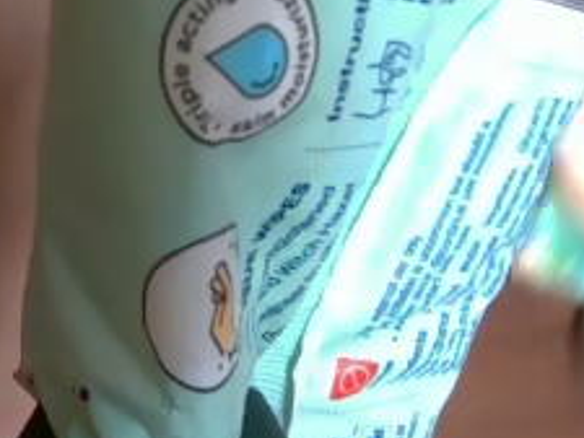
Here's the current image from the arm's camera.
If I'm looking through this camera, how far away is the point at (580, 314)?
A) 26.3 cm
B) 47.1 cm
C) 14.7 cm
B) 47.1 cm
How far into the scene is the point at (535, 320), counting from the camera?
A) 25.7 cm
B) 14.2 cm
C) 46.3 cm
C) 46.3 cm
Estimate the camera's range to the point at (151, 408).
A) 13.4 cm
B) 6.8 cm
B) 6.8 cm
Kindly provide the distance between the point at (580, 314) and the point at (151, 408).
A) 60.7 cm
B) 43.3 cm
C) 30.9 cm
B) 43.3 cm
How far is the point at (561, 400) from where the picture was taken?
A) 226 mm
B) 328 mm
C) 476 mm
C) 476 mm
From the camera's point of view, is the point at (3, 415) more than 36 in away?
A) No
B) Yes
A) No
